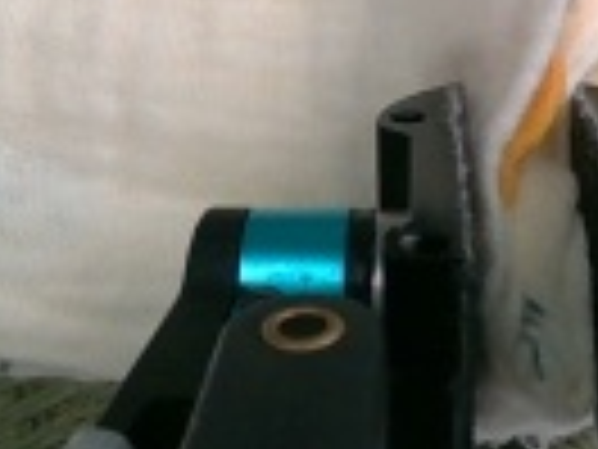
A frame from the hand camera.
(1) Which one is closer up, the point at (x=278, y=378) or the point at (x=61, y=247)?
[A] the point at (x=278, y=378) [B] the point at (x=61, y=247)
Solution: A
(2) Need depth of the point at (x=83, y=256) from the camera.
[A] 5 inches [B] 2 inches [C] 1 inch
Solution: A
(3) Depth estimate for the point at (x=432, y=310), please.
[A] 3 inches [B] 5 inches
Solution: A
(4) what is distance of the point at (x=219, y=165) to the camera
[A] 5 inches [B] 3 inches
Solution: A
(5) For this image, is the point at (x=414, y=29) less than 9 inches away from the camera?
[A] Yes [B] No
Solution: A
